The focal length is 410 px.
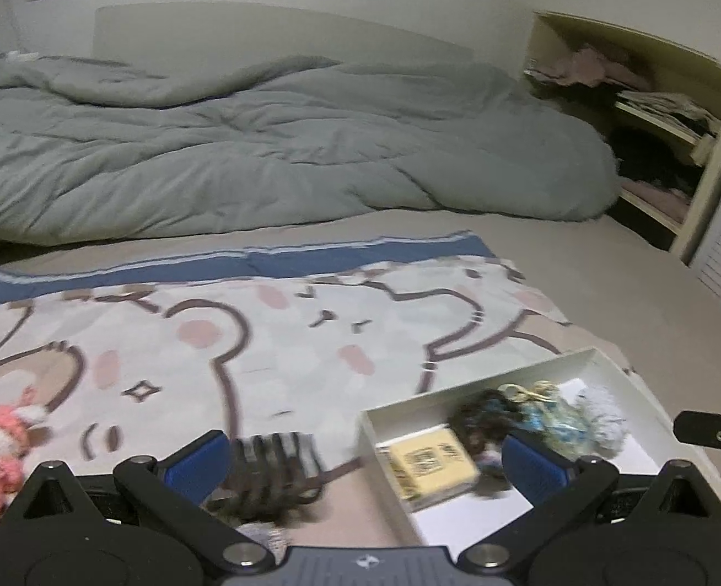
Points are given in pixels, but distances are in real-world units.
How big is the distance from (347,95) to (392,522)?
920mm

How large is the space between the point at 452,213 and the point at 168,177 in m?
0.57

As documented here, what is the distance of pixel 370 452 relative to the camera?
0.970 ft

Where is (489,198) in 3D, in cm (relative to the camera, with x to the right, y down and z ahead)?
(28.4, -21.3, 86.6)

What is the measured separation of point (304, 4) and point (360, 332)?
3.302 ft

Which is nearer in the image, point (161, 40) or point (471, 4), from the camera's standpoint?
point (161, 40)

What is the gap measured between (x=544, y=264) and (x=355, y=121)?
1.562ft

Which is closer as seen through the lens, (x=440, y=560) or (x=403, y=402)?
(x=440, y=560)

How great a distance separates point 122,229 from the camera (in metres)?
0.56

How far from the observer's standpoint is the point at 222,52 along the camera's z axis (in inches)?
36.54

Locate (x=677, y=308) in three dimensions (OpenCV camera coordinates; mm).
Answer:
(694, 14, 704)

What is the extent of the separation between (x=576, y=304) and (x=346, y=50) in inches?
37.14

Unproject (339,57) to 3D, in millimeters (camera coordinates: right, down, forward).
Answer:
(-63, -697, 1065)

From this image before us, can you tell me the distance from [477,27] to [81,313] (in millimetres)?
1421

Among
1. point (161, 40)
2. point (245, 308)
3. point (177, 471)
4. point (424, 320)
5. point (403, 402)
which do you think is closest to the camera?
point (177, 471)

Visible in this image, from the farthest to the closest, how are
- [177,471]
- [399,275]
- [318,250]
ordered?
[318,250], [399,275], [177,471]

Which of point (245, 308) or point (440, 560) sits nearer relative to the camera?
point (440, 560)

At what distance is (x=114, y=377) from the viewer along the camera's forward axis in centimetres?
33.7

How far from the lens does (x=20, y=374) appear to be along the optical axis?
12.13 inches

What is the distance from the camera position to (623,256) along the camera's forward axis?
0.86 metres

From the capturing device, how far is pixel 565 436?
31.8cm

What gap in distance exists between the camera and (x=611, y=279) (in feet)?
2.45

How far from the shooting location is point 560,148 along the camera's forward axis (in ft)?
3.27
